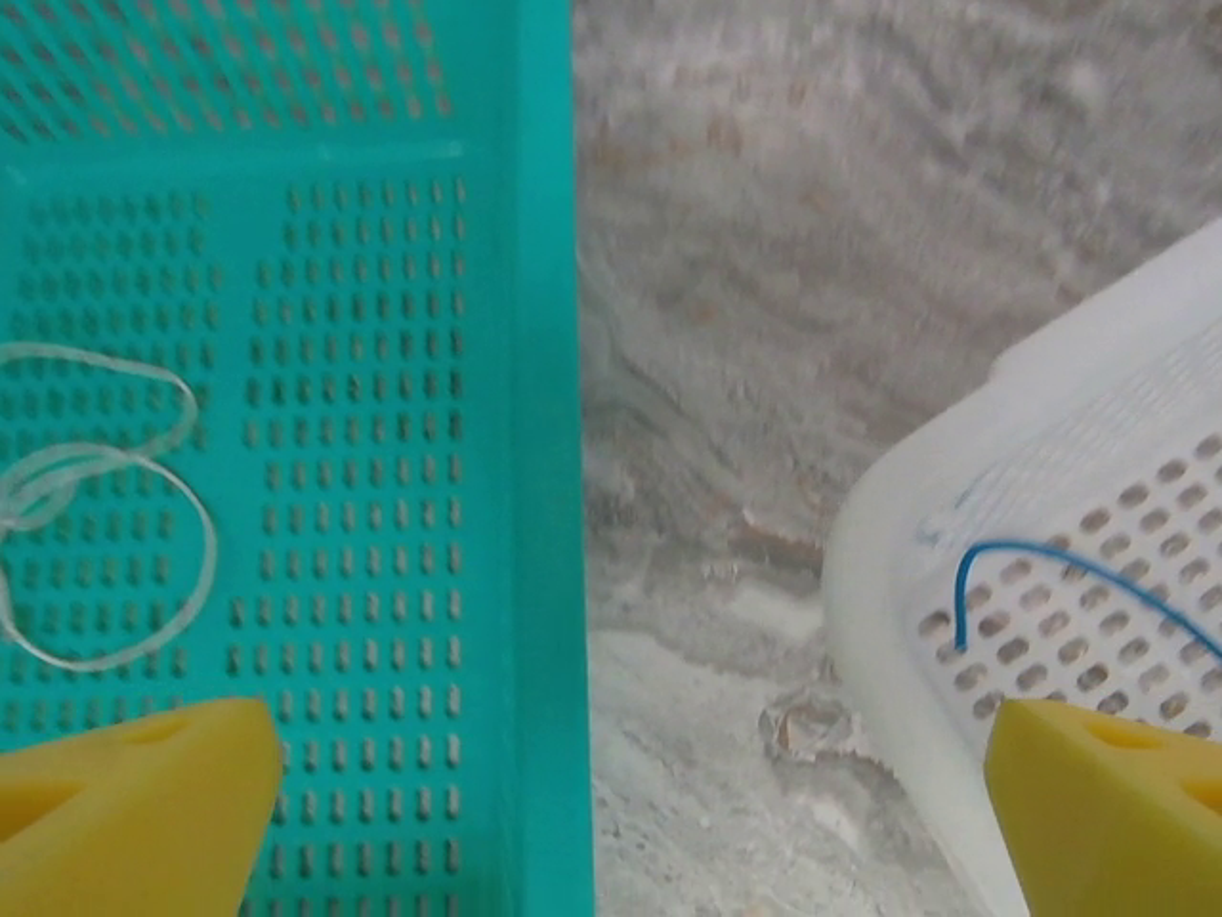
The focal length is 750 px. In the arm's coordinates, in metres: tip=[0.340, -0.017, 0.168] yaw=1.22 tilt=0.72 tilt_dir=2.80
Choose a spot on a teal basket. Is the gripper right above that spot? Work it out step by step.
Teal basket: pixel (545, 287)
Spot straight below the gripper: (638, 696)
Offset right in the picture ≈ -0.018 m
Offset up in the picture ≈ 0.085 m
Picture right, in the arm's axes = (cos(yaw), sin(yaw)) = (cos(1.22), sin(1.22)) = (0.344, 0.939)
Picture up, in the arm's axes = (-sin(yaw), cos(yaw)) = (-0.939, 0.344)
Move = offset right * picture right + offset up * picture up = -0.018 * (0.344, 0.939) + 0.085 * (-0.939, 0.344) = (-0.086, 0.012) m
New position = tip + move = (0.340, -0.017) + (-0.086, 0.012) = (0.254, -0.005) m
Length of the move = sqrt((-0.086)^2 + 0.012^2) = 0.087 m
Lined up (within 0.02 m)? 0.087 >= 0.02, so no
